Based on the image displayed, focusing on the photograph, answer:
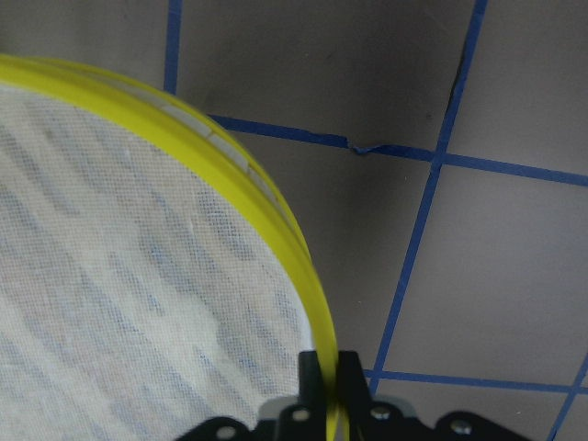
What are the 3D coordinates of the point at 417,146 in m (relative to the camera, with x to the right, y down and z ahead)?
(0.105, -0.063, 0.377)

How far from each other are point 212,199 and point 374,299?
0.306m

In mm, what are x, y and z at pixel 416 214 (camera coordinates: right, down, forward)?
(110, -3, 398)

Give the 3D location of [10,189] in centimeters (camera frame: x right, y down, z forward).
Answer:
(-10.2, -1.0, 14.9)

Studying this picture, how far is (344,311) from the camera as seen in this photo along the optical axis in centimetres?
42.8

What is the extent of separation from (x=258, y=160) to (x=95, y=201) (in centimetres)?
22.4

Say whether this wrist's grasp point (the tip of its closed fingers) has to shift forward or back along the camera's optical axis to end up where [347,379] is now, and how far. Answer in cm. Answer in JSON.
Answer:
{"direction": "back", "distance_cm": 2.5}

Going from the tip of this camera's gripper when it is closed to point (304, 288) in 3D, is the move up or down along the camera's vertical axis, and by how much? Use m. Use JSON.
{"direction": "up", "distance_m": 0.038}

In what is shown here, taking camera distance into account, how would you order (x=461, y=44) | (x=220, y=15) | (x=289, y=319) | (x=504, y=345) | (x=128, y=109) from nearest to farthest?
(x=128, y=109) → (x=289, y=319) → (x=220, y=15) → (x=461, y=44) → (x=504, y=345)

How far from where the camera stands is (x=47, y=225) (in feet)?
0.507

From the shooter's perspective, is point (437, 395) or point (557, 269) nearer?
point (557, 269)

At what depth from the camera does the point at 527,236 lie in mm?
416

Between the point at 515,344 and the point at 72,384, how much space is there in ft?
1.442

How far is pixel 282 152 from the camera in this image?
369 mm

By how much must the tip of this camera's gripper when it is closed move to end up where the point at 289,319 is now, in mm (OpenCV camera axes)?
(-15, -20, 9)

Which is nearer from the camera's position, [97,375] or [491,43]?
[97,375]

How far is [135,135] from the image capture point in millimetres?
145

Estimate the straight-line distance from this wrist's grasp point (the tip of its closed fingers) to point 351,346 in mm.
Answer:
297

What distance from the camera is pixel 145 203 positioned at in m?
0.154

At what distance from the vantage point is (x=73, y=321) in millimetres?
166

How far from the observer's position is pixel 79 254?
159 millimetres

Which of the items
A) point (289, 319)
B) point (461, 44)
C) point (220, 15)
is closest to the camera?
point (289, 319)

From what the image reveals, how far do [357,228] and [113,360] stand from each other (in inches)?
10.44

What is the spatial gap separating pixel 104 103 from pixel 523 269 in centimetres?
42.8

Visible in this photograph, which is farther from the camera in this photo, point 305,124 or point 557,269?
point 557,269

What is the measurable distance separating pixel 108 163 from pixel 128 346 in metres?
0.075

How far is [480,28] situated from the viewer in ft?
1.139
